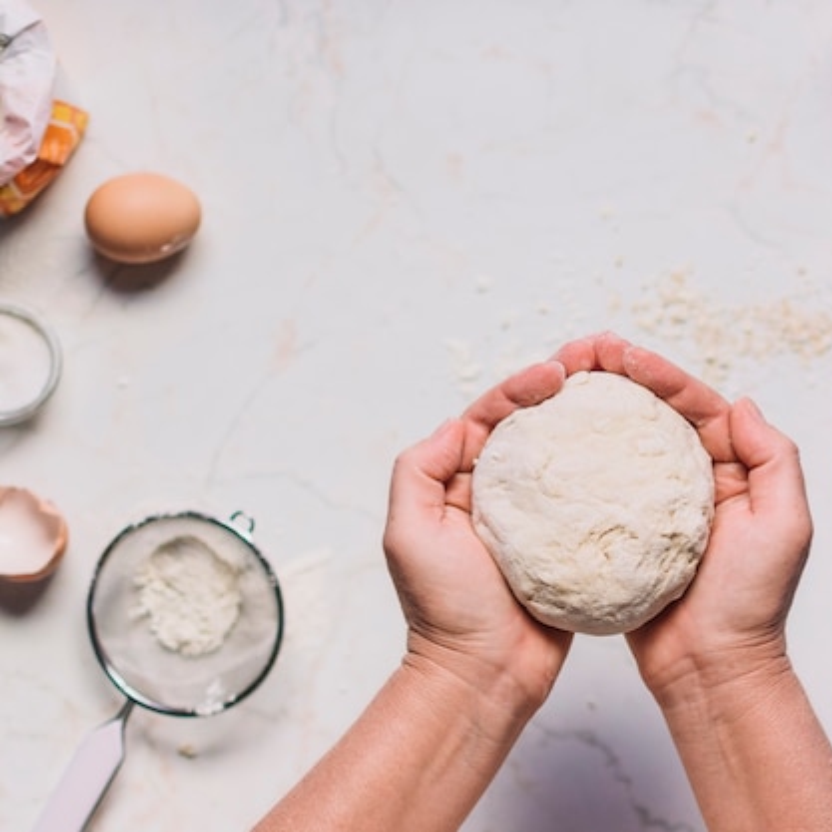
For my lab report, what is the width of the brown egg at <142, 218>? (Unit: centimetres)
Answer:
Maybe 4.5cm.
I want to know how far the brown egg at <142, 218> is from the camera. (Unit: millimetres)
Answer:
1025mm.
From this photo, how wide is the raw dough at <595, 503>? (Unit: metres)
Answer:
Maybe 0.118m.
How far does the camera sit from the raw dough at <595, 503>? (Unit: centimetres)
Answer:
I'd estimate 90.5cm.
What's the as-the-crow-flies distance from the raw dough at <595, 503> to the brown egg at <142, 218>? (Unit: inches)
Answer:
11.7in
